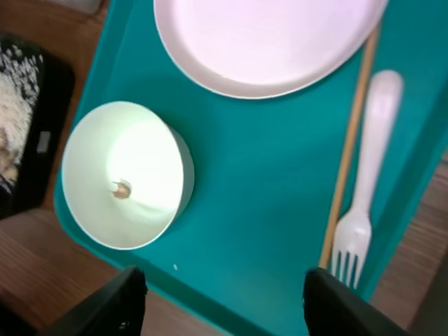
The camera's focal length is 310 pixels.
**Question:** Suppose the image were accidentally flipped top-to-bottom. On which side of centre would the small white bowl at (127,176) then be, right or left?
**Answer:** Left

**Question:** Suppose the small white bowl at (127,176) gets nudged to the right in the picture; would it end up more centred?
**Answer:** Yes

